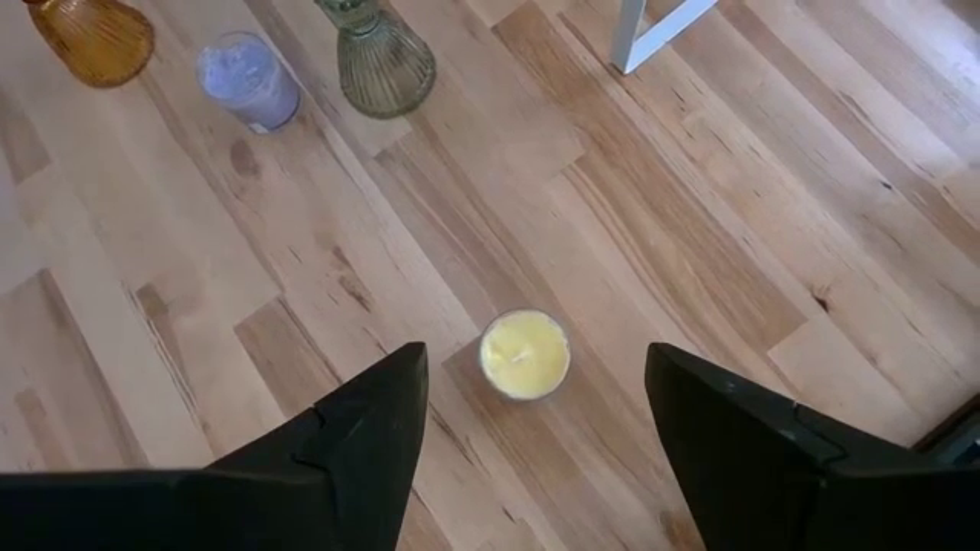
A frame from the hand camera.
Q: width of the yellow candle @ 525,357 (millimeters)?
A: Around 49mm across.
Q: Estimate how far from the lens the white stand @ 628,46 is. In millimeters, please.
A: The depth is 315mm.
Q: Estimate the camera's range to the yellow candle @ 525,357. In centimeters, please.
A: It's roughly 27.6cm from the lens.
